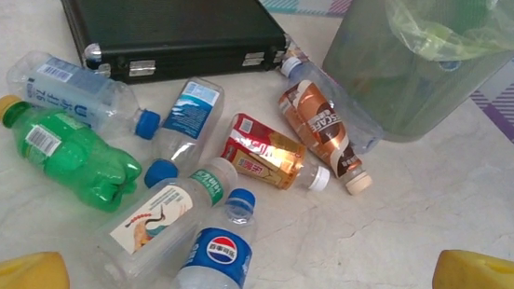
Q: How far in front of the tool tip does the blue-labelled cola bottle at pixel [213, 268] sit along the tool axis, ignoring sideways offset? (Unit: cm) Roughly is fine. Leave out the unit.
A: 15
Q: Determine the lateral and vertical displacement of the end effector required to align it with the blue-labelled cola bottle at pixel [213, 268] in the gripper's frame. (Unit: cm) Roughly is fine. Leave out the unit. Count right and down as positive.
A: -3, 16
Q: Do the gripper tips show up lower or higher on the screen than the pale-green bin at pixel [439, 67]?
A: lower
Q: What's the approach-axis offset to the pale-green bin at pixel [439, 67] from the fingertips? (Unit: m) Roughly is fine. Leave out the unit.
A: 0.38
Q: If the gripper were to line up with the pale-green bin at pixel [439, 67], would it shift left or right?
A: right
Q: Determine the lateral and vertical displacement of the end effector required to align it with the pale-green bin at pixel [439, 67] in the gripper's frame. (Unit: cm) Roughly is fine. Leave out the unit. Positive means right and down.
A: 24, 5
